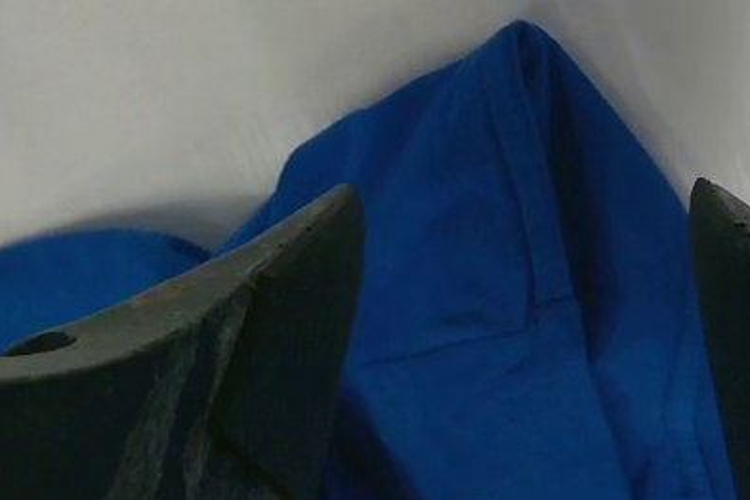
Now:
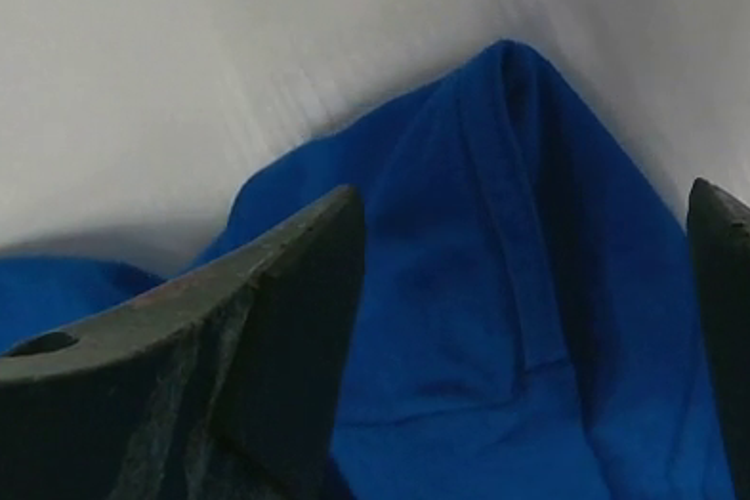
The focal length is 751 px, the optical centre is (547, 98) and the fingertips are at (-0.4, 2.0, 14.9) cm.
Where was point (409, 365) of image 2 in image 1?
[434, 301]
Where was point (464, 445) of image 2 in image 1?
[481, 375]
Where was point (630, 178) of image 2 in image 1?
[629, 144]
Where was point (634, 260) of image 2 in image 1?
[633, 213]
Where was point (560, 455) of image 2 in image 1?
[566, 388]
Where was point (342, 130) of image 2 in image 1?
[376, 104]
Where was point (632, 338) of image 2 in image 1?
[632, 289]
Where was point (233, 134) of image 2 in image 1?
[272, 114]
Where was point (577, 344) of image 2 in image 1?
[581, 285]
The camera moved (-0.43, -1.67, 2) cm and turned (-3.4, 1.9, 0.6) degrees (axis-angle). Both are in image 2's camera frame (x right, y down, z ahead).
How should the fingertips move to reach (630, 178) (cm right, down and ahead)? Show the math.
In image 1: (629, 144)
Lens distortion: small
Without the rotation = (629, 144) rotated by (3.4, -1.9, -0.6) degrees = (604, 99)
Parallax in y = 99 - 178 = -79 px
Pixels from centre = 99 - 98 = 1 px
Depth = (focal length * move down - pixels from centre * move ahead) / parallax = (751 * (-1.67) - 1 * 2) / (-79) = (-1254.17 - 2) / (-79) = -1256.17 / (-79) = 15.9 cm
Right of the camera = (x - centre x) * depth / focal length = (630 - 547) * 15.9 / 751 = 1.8 cm
Down from the camera = (y - centre y) * depth / focal length = (178 - 98) * 15.9 / 751 = 1.7 cm
From the fingertips = (right, down, depth) - fingertips = (1.8, 1.7, 15.9) - (-0.4, 2.0, 14.9) = (2.2, -0.3, 1.0) cm
Is that point where the fingertips would close? maybe
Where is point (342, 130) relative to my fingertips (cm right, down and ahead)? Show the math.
In image 1: (376, 104)
Lens distortion: small
Without the rotation = (376, 104) rotated by (3.4, -1.9, -0.6) degrees = (349, 61)
Parallax in y = 61 - 130 = -69 px
Pixels from centre = 61 - 98 = -37 px
Depth = (focal length * move down - pixels from centre * move ahead) / parallax = (751 * (-1.67) - (-37) * 2) / (-69) = (-1254.17 - (-74)) / (-69) = -1180.17 / (-69) = 17.1 cm
Right of the camera = (x - centre x) * depth / focal length = (342 - 547) * 17.1 / 751 = -4.7 cm
Down from the camera = (y - centre y) * depth / focal length = (130 - 98) * 17.1 / 751 = 0.7 cm
From the fingertips = (right, down, depth) - fingertips = (-4.7, 0.7, 17.1) - (-0.4, 2.0, 14.9) = (-4.3, -1.3, 2.2) cm
Is that point where the fingertips would close? no
